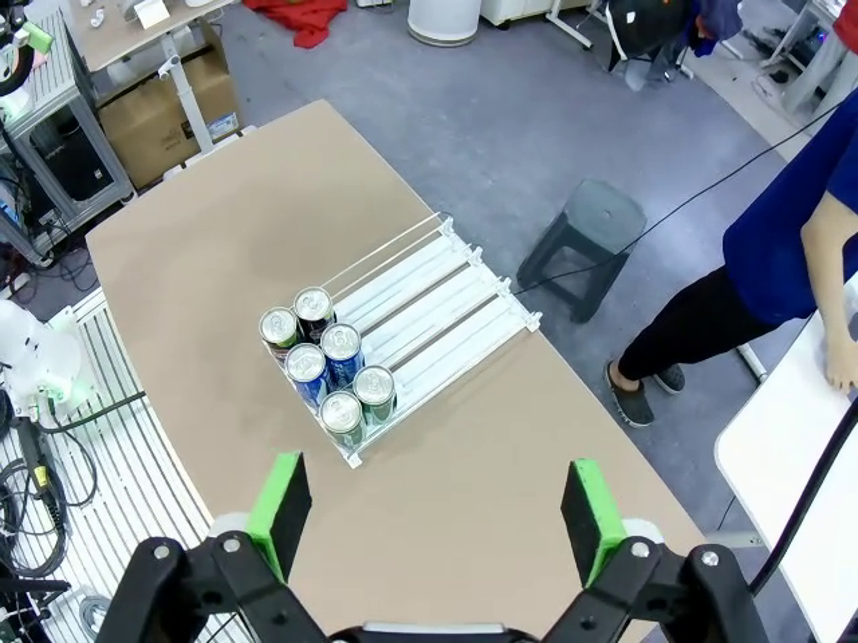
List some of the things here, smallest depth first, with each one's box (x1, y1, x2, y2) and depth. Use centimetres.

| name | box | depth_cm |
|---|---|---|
| soda can | [319, 391, 365, 450] | 57.2 |
| soda can | [354, 366, 397, 425] | 58.8 |
| soda can | [286, 343, 332, 411] | 59.0 |
| soda can | [320, 323, 365, 388] | 60.5 |
| soda can | [259, 307, 302, 364] | 62.5 |
| soda can | [294, 287, 336, 344] | 63.8 |
| white table | [715, 313, 858, 643] | 73.7 |
| white slatted rack | [0, 289, 249, 643] | 75.5 |
| white slatted rack | [324, 214, 542, 468] | 78.0 |
| white slatted rack | [8, 5, 79, 138] | 117.2 |
| white table | [67, 0, 236, 154] | 121.5 |
| gray plastic stool | [516, 180, 646, 323] | 147.2 |
| cardboard box | [99, 25, 240, 189] | 161.3 |
| black shoe | [605, 362, 654, 427] | 163.9 |
| black shoe | [653, 364, 685, 395] | 170.5 |
| white bin | [408, 0, 481, 47] | 217.4 |

